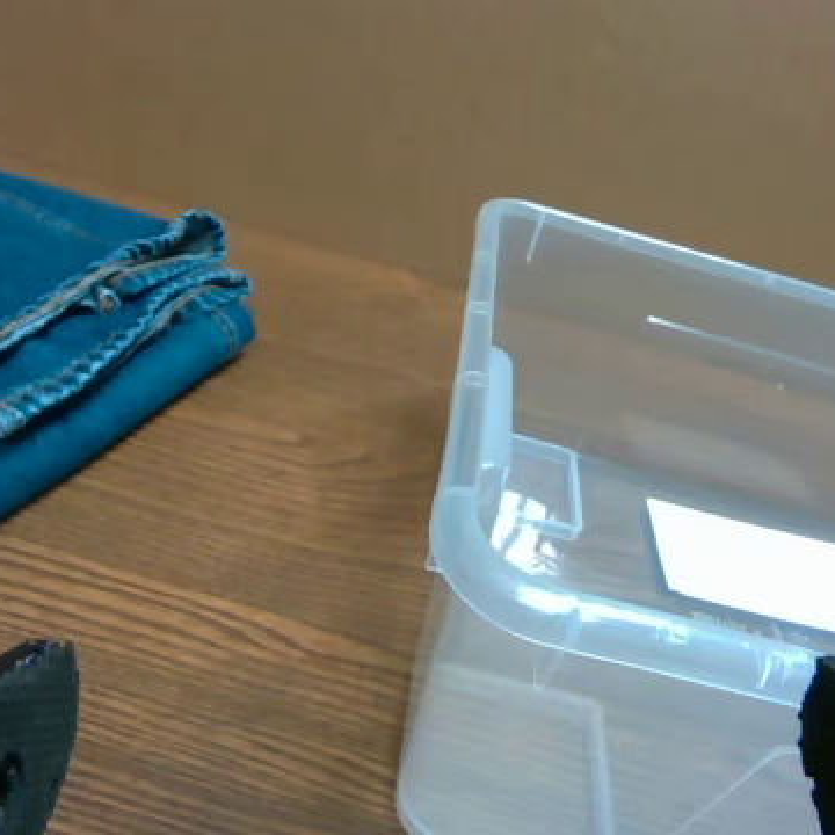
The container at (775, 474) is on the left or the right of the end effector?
right
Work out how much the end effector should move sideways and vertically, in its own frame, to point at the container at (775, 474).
7.7 inches right / 5.8 inches down
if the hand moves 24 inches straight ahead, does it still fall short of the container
no
